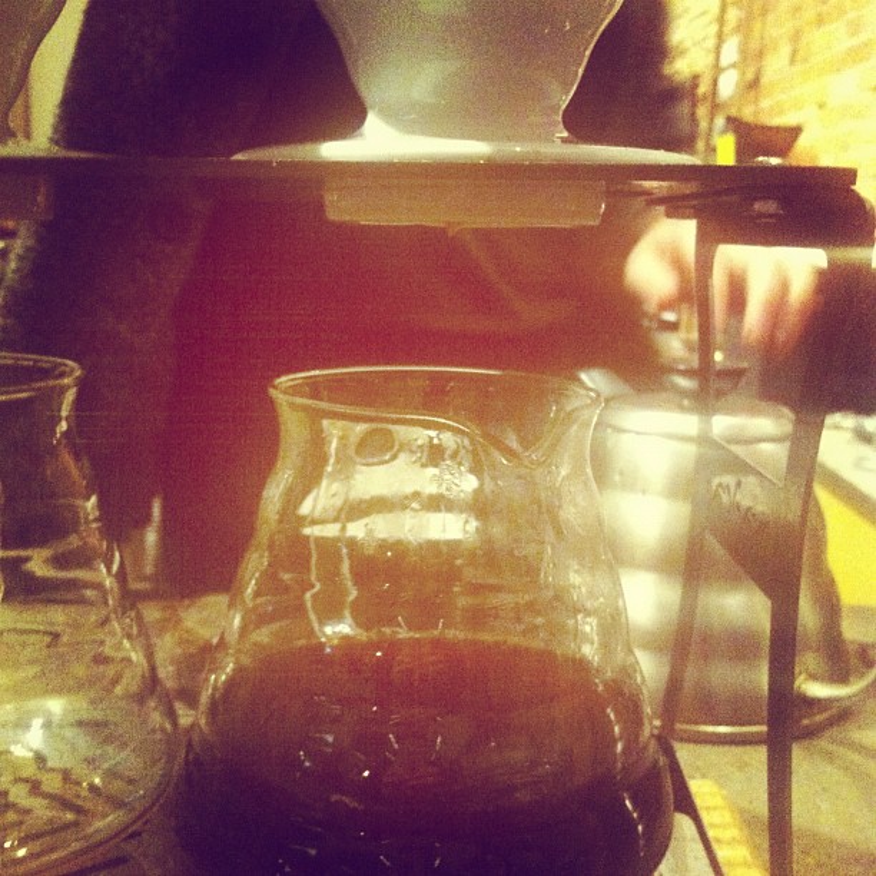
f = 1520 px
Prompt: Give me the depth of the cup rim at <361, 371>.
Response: roughly 41.1 centimeters

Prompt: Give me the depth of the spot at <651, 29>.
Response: roughly 67.3 centimeters

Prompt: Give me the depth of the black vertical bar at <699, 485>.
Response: roughly 55.4 centimeters

